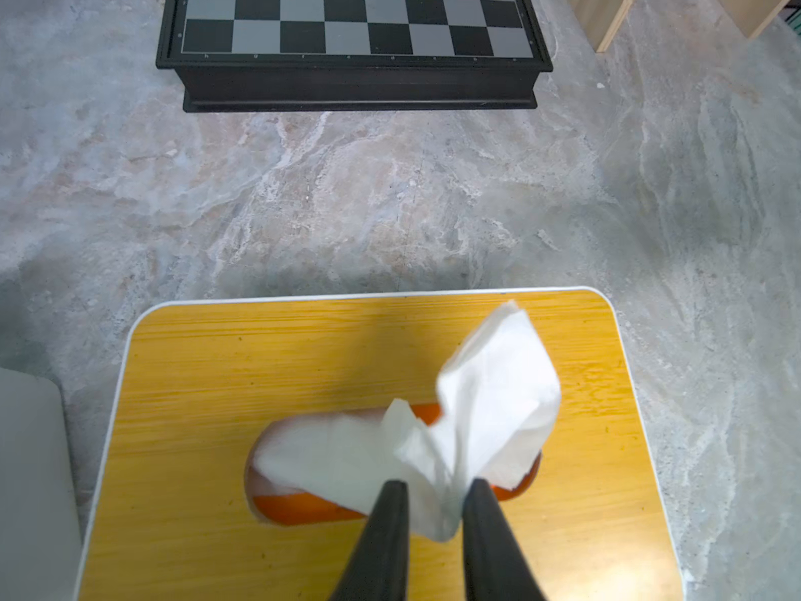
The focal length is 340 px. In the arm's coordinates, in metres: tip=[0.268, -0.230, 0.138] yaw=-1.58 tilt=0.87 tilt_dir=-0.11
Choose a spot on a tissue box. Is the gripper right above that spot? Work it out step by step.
Tissue box: at (227, 366)
Spot straight below the gripper: (435, 496)
Error right in the image ≈ -0.079 m
Error up in the image ≈ 0.040 m
Image right, in the arm's axes = (cos(yaw), sin(yaw)) = (cos(-1.58), sin(-1.58)) = (-0.009, -1.000)
Image up, in the arm's axes = (-sin(yaw), cos(yaw)) = (1.000, -0.009)
Move = error right × image right + error up × image up = -0.079 × (-0.009, -1.000) + 0.040 × (1.000, -0.009) = (0.041, 0.079) m
New position = tip + move = (0.268, -0.230) + (0.041, 0.079) = (0.309, -0.151) m
Distance to move = √(0.041² + 0.079²) = 0.089 m
Lined up (within 0.02 m)? 0.089 ≥ 0.02, so no
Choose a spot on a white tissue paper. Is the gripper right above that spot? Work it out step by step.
White tissue paper: at (489, 416)
Spot straight below the gripper: (435, 496)
Error right in the image ≈ 0.013 m
Error up in the image ≈ 0.018 m
Image right, in the arm's axes = (cos(yaw), sin(yaw)) = (cos(-1.58), sin(-1.58)) = (-0.009, -1.000)
Image up, in the arm's axes = (-sin(yaw), cos(yaw)) = (1.000, -0.009)
Move = error right × image right + error up × image up = 0.013 × (-0.009, -1.000) + 0.018 × (1.000, -0.009) = (0.018, -0.013) m
New position = tip + move = (0.268, -0.230) + (0.018, -0.013) = (0.286, -0.243) m
Distance to move = √(0.018² + (-0.013)²) = 0.022 m
Lined up (within 0.02 m)? 0.022 ≥ 0.02, so no
